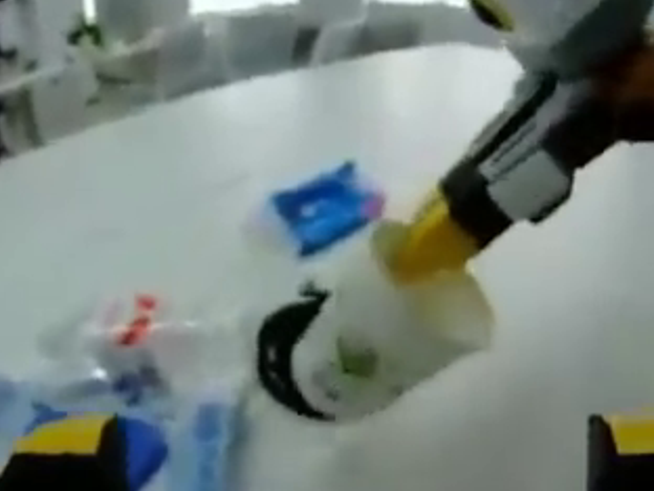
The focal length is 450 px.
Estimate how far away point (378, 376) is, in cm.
19.5
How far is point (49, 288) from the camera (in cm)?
38.0
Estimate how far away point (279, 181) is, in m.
0.583
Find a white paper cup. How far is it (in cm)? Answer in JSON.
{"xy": [380, 336], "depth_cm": 18.8}
